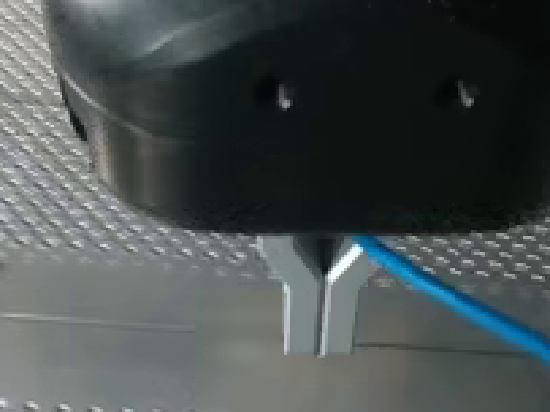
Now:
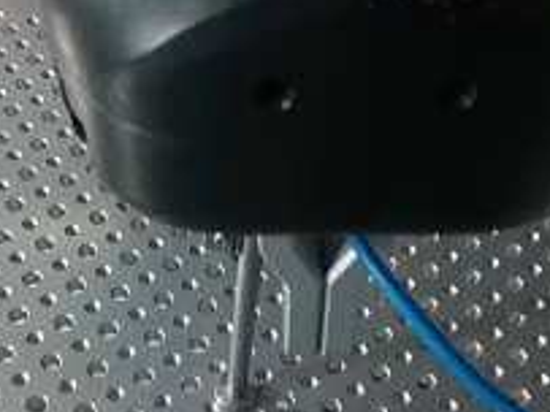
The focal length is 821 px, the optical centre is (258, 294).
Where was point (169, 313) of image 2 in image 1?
out of view
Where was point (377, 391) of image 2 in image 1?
out of view
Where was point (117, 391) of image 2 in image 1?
out of view
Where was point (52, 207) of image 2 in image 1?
out of view
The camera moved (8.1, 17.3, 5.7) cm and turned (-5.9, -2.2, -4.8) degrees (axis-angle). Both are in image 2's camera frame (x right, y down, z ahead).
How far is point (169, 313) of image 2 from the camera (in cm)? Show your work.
In image 1: out of view, so can't triangulate
Estimated depth ≈ 36.7 cm
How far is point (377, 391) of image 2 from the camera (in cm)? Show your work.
In image 1: out of view, so can't triangulate
Estimated depth ≈ 35.3 cm
